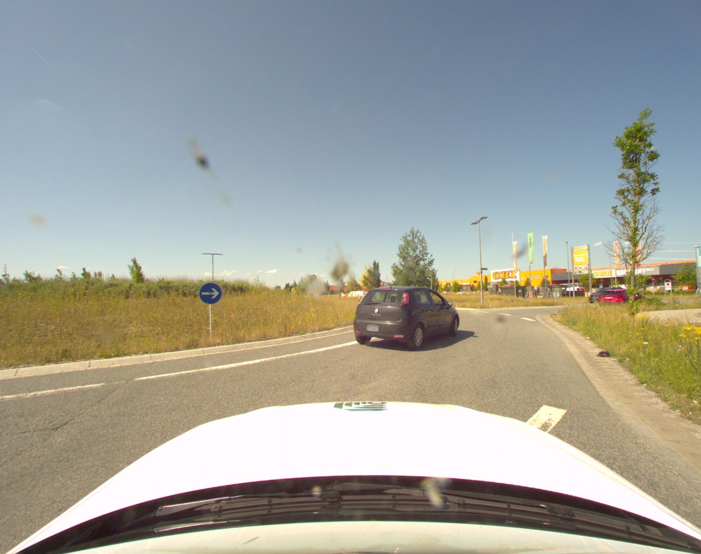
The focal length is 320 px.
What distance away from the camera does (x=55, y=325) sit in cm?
902

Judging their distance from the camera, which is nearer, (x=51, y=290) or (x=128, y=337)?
(x=128, y=337)

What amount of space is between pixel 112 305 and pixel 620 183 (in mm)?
16518

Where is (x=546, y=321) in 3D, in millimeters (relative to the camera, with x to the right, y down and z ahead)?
(8032, 1803, 13024)

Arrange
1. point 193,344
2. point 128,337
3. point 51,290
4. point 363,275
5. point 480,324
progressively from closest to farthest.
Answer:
point 193,344
point 128,337
point 480,324
point 51,290
point 363,275

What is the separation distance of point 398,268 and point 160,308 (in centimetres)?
4026

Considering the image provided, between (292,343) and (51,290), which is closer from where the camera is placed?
(292,343)

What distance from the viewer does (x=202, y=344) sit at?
8147mm

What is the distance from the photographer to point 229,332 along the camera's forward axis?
8732 millimetres

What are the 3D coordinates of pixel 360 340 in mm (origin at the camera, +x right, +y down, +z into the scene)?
(278, 1607, 8198)

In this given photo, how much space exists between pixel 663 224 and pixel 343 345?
9455mm

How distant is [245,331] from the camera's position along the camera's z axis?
30.3 ft

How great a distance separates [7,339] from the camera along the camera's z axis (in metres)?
8.10

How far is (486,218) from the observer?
24.9m

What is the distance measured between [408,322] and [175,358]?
16.7ft

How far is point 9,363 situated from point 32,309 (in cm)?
551

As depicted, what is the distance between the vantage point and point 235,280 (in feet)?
58.3

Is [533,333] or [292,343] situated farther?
[533,333]

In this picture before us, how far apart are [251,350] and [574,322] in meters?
11.2

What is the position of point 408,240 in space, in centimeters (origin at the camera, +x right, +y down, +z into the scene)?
(889, -548, 4913)

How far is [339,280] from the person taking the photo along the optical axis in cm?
7857

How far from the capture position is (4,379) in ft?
18.3

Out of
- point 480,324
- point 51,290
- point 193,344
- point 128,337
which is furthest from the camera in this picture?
point 51,290
